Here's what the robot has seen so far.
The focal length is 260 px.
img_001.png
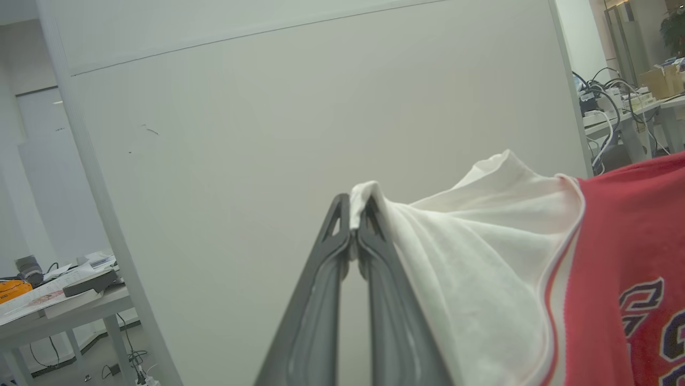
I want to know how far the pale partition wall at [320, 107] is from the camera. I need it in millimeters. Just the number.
596
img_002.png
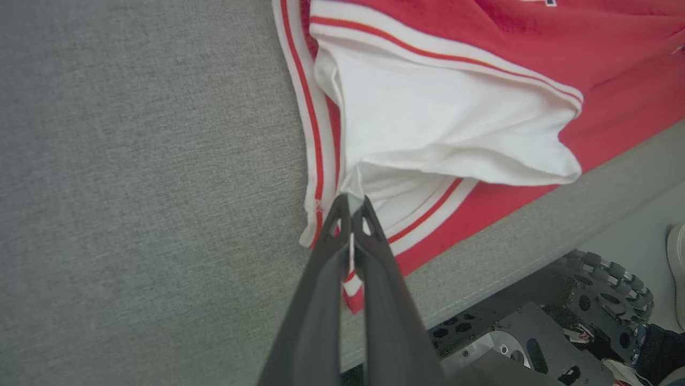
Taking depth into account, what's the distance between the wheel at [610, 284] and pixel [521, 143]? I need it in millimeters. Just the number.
480
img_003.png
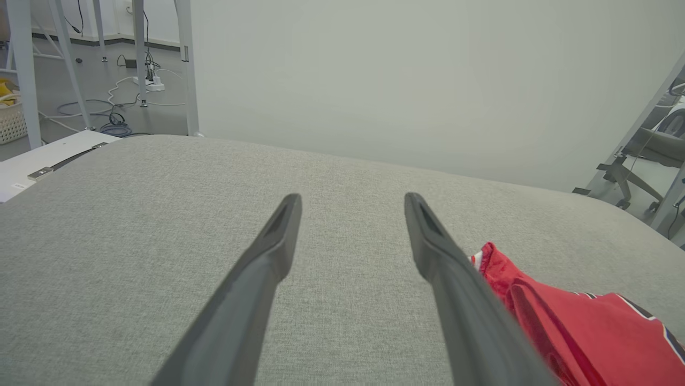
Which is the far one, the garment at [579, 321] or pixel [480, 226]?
pixel [480, 226]
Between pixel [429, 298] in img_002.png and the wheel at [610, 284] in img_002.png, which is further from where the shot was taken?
wheel at [610, 284] in img_002.png
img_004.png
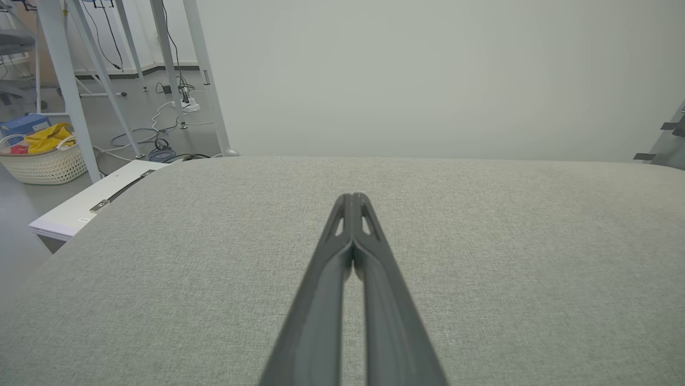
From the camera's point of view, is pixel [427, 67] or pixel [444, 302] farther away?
pixel [427, 67]
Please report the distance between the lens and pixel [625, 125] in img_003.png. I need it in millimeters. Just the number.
677
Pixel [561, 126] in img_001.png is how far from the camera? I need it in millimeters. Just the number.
684
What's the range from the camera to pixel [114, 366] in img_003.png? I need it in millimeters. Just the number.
160
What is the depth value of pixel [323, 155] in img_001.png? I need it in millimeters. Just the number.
600
